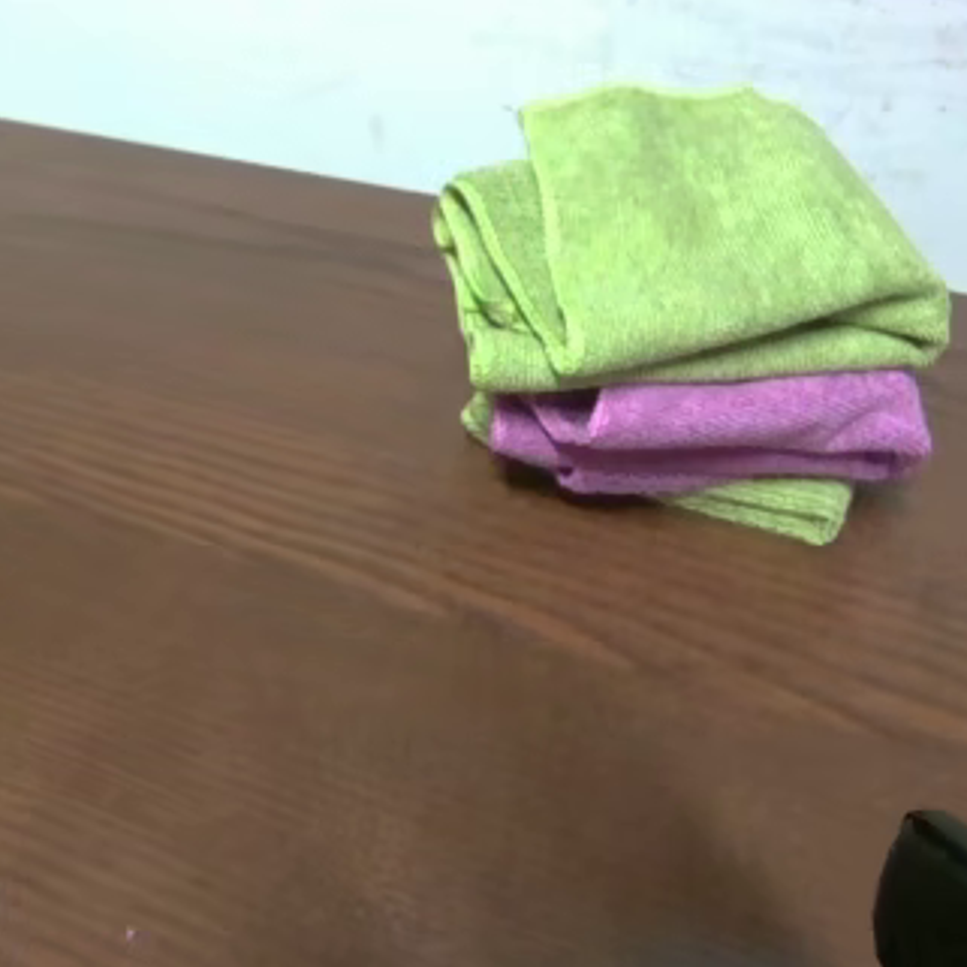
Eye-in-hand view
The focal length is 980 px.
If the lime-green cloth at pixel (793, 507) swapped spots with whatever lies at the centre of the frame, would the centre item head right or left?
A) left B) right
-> B) right
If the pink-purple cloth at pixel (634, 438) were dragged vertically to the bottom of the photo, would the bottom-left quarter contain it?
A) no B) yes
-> A) no
